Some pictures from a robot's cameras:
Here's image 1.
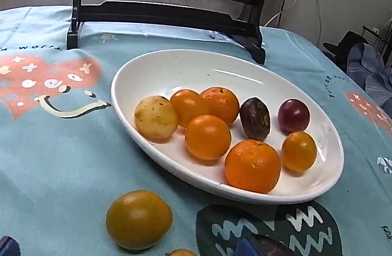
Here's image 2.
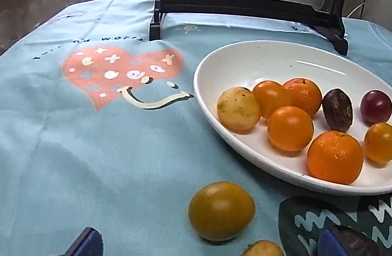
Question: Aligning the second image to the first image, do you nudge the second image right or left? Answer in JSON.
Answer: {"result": "left"}

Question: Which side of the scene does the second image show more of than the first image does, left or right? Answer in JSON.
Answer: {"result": "left"}

